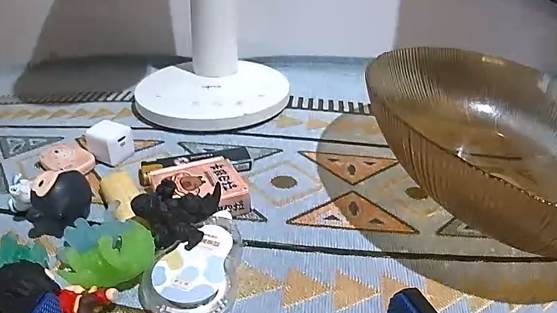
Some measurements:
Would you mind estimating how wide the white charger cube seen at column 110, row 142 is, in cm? about 4 centimetres
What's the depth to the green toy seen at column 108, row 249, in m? about 0.18 metres
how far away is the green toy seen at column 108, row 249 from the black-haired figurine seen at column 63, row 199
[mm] about 59 millimetres
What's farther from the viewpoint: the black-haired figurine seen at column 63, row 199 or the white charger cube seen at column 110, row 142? the white charger cube
